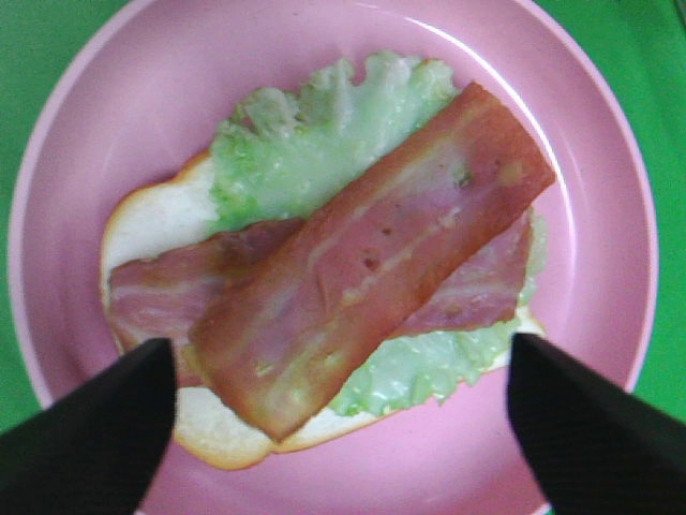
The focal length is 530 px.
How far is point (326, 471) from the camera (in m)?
0.195
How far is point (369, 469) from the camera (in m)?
0.198
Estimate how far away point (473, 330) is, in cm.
17.9
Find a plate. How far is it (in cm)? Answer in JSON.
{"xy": [139, 102], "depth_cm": 17.0}
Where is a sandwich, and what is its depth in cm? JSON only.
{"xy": [334, 267], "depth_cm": 14.6}
